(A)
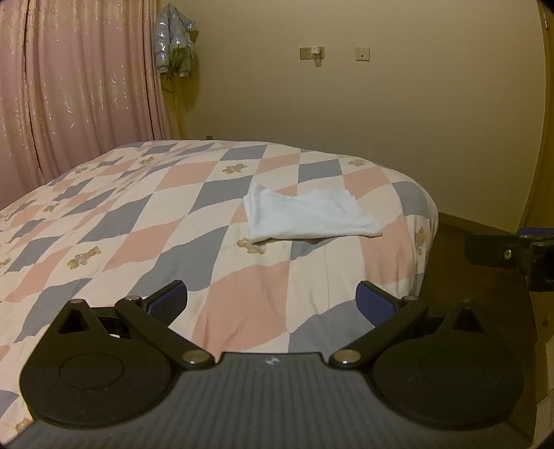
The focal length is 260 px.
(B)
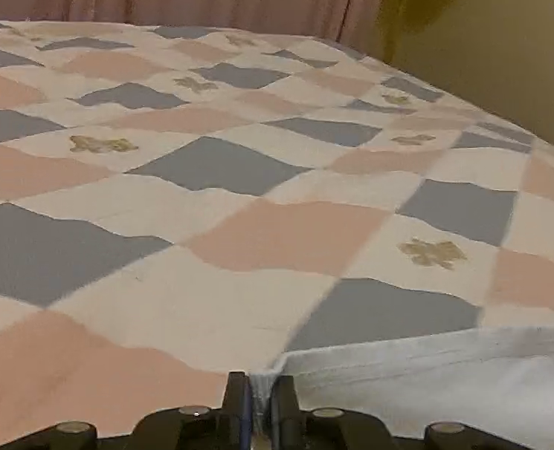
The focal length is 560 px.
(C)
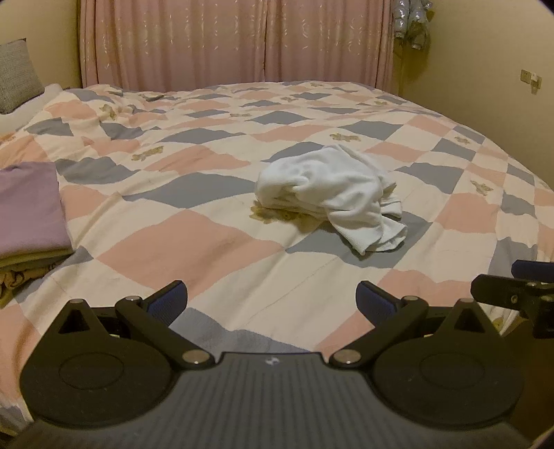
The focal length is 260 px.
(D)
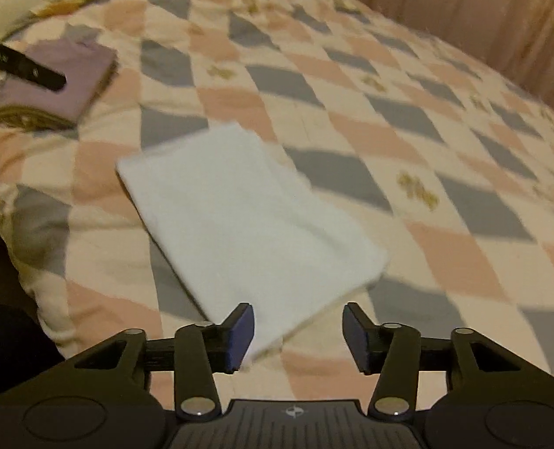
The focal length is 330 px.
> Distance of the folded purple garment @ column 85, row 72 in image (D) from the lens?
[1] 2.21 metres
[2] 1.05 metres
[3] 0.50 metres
[3] 0.50 metres
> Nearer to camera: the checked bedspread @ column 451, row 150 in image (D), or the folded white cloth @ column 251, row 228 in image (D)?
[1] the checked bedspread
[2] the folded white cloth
[2] the folded white cloth
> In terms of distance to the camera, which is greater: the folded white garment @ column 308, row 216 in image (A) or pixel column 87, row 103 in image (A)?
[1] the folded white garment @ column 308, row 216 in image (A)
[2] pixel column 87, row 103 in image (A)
[2] pixel column 87, row 103 in image (A)
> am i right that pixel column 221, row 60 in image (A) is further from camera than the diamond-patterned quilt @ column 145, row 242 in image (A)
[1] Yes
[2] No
[1] Yes
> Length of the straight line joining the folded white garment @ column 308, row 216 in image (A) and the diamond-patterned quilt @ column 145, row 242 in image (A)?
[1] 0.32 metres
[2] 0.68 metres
[1] 0.32 metres
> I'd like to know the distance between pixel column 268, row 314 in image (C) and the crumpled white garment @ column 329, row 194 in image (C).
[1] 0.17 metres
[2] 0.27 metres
[1] 0.17 metres
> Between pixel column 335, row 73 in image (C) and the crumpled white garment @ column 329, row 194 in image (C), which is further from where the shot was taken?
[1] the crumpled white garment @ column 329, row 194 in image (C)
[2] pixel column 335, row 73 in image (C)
[2] pixel column 335, row 73 in image (C)
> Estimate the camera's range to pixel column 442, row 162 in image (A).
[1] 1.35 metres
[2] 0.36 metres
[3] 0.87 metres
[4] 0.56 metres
[1] 1.35 metres
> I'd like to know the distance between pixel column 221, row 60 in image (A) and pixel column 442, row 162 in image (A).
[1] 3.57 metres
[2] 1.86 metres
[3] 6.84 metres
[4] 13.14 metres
[2] 1.86 metres
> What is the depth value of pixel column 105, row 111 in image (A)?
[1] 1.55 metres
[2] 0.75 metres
[1] 1.55 metres
